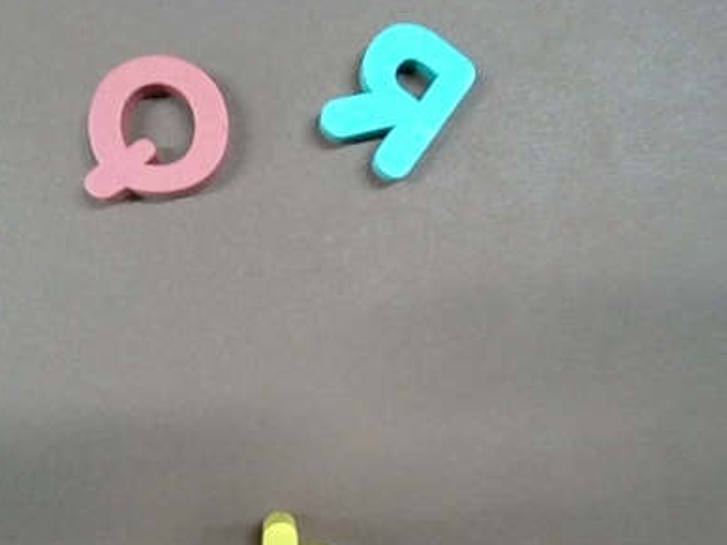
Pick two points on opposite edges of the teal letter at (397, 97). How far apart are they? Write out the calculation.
True size ≈ 2.9 cm
Opposite edges: (368, 138), (440, 38)
Size in the image = √((440 − 368)² + (138 − 38)²) = 123 px
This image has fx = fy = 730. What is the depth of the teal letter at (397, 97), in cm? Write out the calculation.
Depth = focal length × true size / size in the image = 730 × 2.9 / 123 = 17.2 cm
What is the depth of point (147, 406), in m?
0.18
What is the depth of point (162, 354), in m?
0.18
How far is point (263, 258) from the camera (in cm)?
18.1
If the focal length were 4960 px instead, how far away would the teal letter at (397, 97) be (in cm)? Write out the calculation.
Depth = focal length × true size / size in the image = 4960 × 2.9 / 123 = 116.9 cm
